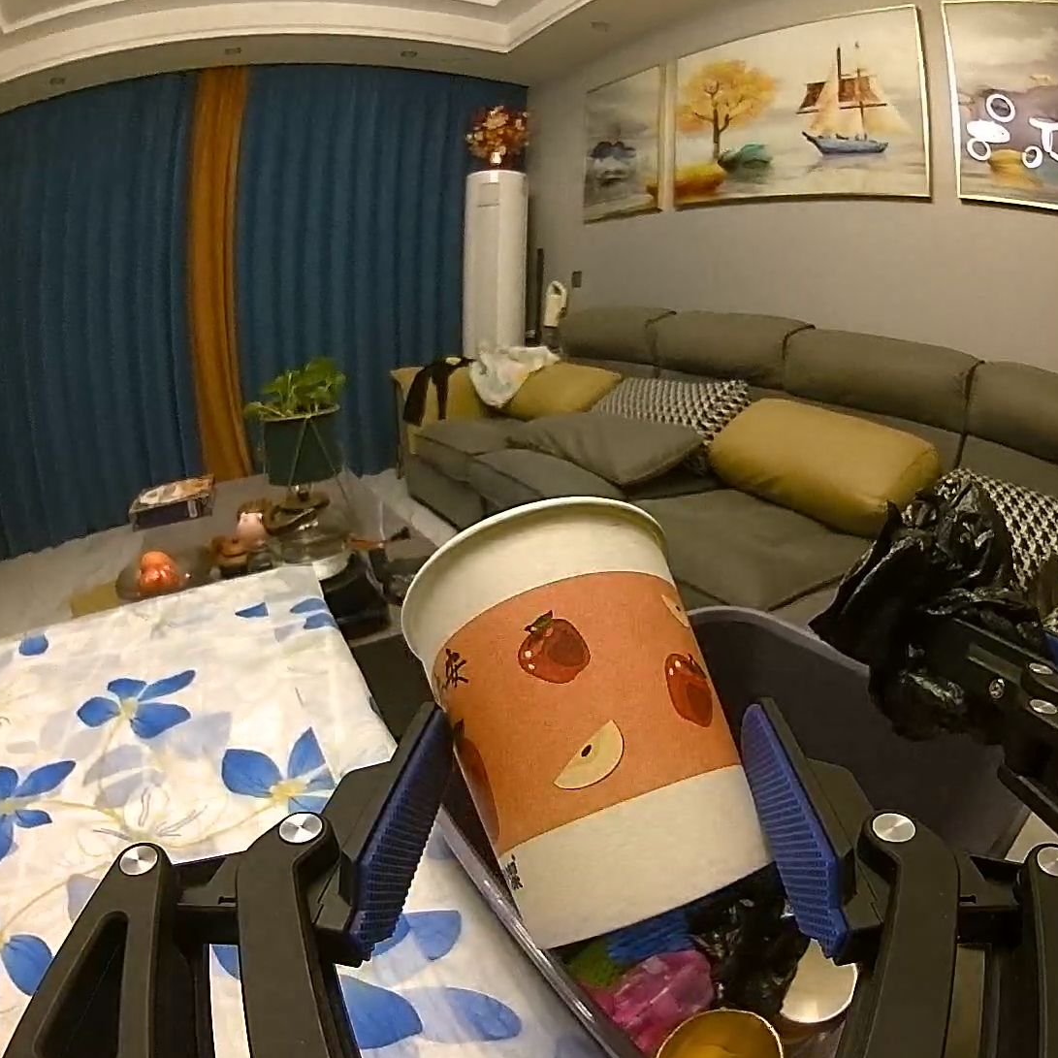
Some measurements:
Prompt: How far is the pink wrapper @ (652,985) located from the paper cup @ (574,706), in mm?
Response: Estimated: 292 mm.

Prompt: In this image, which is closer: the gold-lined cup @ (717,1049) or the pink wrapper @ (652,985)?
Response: It's the gold-lined cup.

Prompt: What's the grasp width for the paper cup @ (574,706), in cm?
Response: I'd say 5.2 cm.

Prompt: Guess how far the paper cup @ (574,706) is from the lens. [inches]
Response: Roughly 3.9 in from the viewpoint.

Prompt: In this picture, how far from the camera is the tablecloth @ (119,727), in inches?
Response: Close to 11.4 in.

